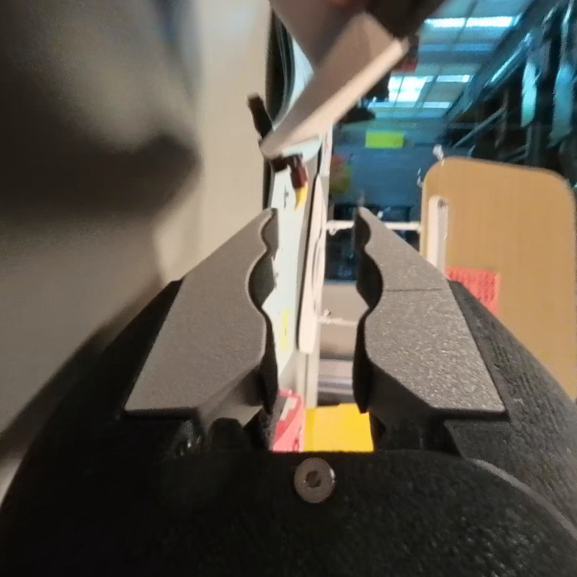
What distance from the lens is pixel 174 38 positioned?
10.6cm

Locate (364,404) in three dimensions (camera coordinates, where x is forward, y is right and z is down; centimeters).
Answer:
(8.2, 1.8, 2.6)

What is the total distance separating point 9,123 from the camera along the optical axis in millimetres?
64

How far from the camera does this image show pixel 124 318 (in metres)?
0.10

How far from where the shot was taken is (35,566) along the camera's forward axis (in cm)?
5.4

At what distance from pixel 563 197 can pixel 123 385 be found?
594 millimetres

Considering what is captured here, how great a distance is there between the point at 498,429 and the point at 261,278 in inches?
2.66

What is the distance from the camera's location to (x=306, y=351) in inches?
17.79

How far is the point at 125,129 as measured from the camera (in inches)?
3.61

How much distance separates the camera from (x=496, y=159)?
4521 mm

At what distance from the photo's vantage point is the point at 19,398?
0.251 feet

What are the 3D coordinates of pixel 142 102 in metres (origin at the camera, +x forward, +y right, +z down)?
(0.096, -0.042, -0.054)

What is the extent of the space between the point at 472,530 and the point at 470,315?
46 millimetres

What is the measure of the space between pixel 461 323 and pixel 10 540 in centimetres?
8.6

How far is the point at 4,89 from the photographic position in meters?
0.06

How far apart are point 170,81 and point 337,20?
5.7cm

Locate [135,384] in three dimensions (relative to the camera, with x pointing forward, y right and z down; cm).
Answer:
(7.4, -2.9, 1.8)

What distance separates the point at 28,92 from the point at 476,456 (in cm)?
10.4
